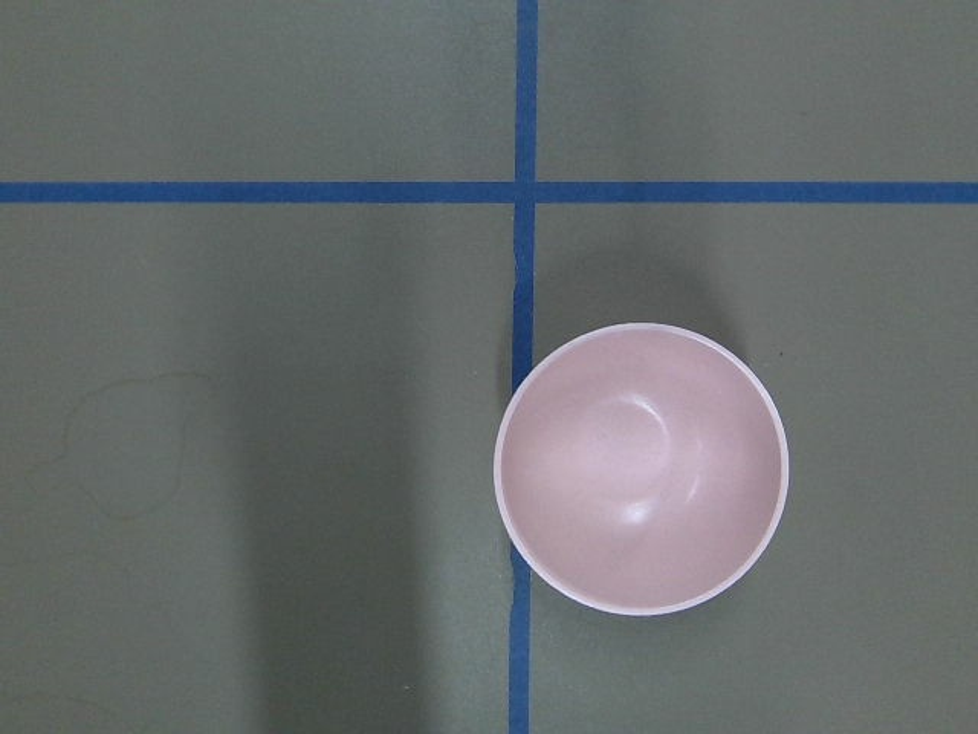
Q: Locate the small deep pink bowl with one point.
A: (642,465)
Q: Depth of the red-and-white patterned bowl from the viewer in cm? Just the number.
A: not in frame
